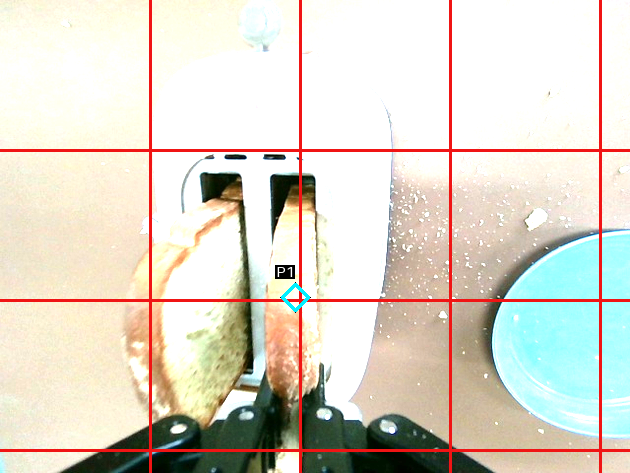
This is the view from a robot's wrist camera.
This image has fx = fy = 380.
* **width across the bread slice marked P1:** 18 millimeters
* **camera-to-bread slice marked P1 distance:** 131 millimeters
